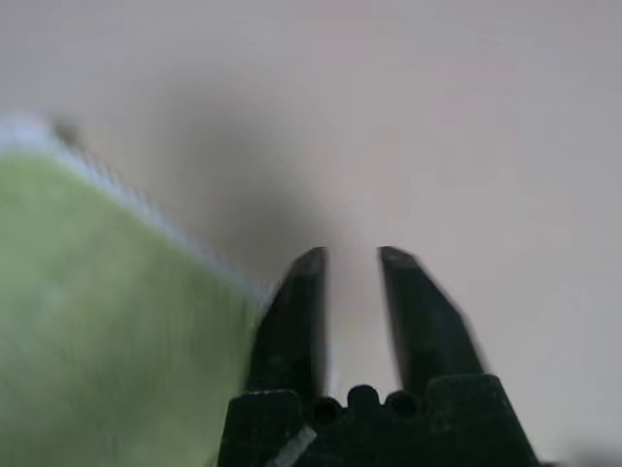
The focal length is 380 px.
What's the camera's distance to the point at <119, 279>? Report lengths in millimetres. 183 millimetres
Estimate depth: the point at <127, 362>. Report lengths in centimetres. 17.2 centimetres
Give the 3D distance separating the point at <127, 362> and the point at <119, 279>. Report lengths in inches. 1.5 inches
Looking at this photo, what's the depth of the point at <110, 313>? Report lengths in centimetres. 17.8 centimetres
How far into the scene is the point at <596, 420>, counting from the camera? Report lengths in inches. 7.8 inches
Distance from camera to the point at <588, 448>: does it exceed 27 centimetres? no
